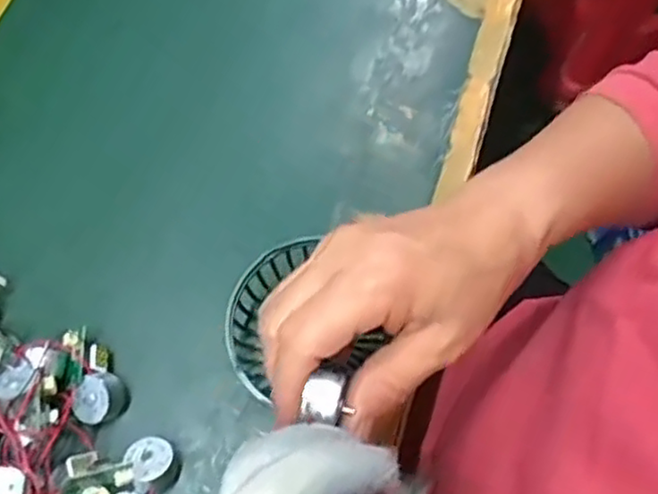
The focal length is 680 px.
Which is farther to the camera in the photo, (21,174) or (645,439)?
(21,174)

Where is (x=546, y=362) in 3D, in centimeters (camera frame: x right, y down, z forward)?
(10.5, 5.6, 33.2)

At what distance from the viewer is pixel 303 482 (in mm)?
172

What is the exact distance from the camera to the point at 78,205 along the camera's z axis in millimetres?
402

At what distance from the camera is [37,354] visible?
0.33 metres

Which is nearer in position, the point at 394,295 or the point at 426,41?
the point at 394,295

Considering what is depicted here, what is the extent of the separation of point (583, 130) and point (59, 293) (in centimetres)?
28.7

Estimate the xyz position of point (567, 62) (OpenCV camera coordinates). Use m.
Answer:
(0.426, -0.330, 1.229)

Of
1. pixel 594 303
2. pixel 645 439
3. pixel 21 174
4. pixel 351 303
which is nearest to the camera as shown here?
pixel 351 303

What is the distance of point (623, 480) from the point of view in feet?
0.85

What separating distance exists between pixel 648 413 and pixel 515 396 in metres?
0.08

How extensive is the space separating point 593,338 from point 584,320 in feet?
0.05

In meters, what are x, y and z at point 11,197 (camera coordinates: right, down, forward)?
(-0.188, -0.029, 0.394)

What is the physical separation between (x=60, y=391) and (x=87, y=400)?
1.6 centimetres

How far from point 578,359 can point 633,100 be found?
0.13 meters

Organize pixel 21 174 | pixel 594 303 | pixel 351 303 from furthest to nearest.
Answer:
pixel 21 174
pixel 594 303
pixel 351 303

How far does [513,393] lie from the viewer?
34.2cm

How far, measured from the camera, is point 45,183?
0.41 m

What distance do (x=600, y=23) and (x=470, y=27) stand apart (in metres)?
0.85

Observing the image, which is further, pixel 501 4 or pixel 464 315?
pixel 501 4

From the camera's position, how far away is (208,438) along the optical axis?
337 millimetres

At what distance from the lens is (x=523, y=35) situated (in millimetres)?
1233

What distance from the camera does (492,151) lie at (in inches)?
53.00
